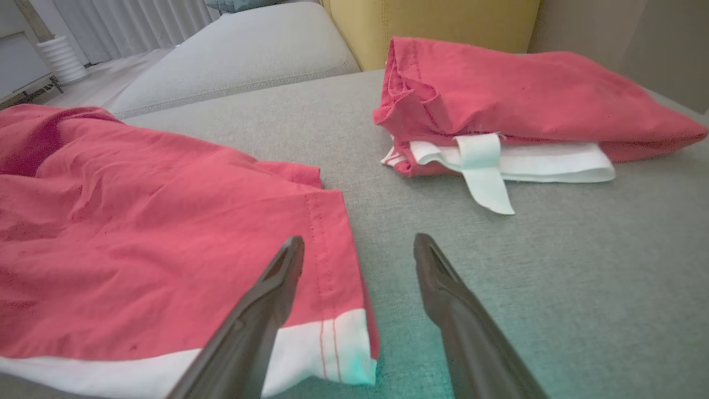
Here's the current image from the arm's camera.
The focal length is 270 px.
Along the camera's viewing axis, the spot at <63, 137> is 20.1cm out.
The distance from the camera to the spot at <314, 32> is 71.4cm.
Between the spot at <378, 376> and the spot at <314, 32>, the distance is 83.2cm.
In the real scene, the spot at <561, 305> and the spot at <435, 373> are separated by 6.8cm, point to point.
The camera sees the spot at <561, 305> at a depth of 12.4cm.
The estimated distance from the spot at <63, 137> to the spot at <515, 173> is 33.1cm.
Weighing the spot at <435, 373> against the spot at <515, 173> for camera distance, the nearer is the spot at <435, 373>.
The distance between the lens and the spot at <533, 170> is 17.2cm.
